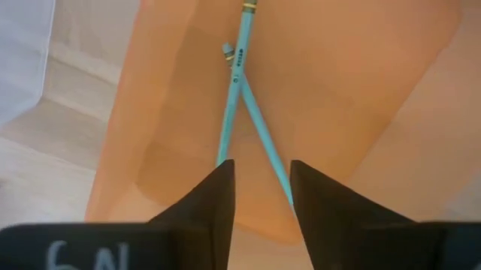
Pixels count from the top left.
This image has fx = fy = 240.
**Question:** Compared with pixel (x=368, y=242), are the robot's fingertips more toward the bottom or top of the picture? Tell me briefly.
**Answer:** The robot's fingertips are closer to the top edge than pixel (x=368, y=242).

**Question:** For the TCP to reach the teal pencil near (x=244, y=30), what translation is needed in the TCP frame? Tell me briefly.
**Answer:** About 0.3 inches left, 2.5 inches up and 3.0 inches forward.

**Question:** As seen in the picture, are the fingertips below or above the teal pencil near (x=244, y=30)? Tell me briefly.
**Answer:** In the picture, the fingertips are below the teal pencil near (x=244, y=30).

